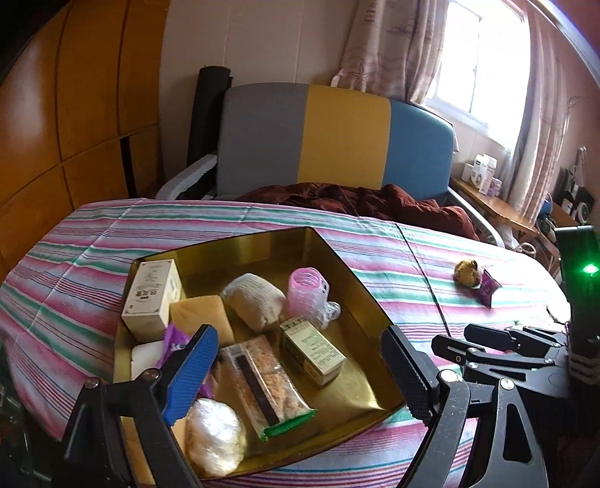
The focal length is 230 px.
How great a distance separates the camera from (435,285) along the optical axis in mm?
359

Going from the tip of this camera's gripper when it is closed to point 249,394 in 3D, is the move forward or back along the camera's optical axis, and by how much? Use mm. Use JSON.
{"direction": "forward", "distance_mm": 46}

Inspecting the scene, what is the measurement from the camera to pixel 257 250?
34.7 centimetres

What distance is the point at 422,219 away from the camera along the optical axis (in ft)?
2.15

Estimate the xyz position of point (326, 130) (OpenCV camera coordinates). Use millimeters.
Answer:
(121, -568, 867)

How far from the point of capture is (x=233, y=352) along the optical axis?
0.698 feet

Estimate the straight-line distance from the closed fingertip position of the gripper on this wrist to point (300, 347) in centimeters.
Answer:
9.3

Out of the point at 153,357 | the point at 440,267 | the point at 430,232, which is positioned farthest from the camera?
the point at 430,232

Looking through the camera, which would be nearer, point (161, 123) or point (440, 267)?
point (440, 267)

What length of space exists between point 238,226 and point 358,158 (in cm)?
71.6

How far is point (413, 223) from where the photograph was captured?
68.8cm

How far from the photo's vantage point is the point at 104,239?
0.37 metres

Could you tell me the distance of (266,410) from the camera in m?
0.17

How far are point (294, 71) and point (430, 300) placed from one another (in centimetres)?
122.7

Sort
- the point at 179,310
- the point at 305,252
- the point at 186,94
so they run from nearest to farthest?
the point at 179,310 < the point at 305,252 < the point at 186,94

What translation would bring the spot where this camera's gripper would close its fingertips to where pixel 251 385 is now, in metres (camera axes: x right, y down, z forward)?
(-0.042, 0.075, 0.053)

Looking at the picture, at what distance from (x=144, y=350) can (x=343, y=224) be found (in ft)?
1.40

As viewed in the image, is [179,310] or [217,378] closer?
[217,378]

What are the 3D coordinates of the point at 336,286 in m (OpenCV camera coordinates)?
(0.052, 0.032, 0.312)

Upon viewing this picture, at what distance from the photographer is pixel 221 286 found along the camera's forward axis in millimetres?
313

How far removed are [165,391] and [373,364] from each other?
0.23m

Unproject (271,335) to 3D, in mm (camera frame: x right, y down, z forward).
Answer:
(-32, 85, 259)

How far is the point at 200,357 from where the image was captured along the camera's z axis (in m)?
0.09

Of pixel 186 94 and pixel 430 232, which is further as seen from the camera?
pixel 186 94

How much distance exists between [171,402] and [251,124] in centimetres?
105.2

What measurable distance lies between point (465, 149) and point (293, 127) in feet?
3.80

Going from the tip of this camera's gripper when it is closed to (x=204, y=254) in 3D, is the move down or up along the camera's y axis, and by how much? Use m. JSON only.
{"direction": "up", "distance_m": 0.047}
